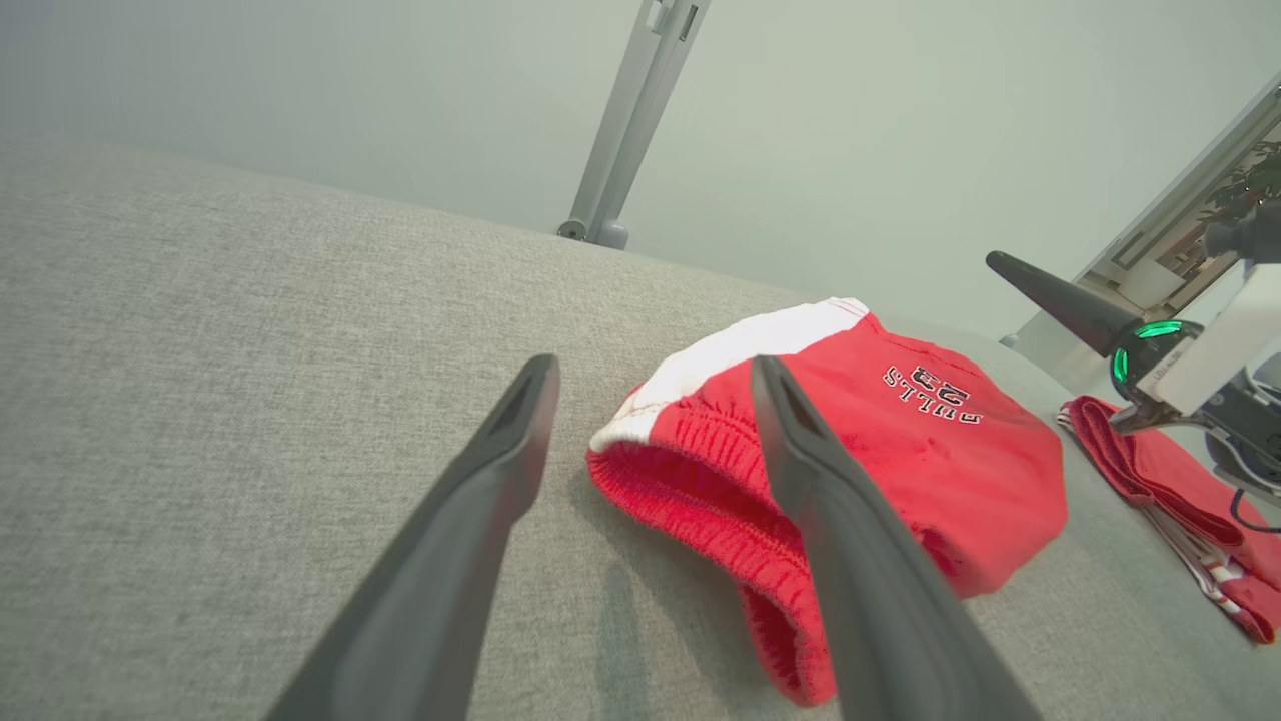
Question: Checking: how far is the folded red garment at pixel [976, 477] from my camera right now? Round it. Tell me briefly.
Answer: It's about 19 cm away.

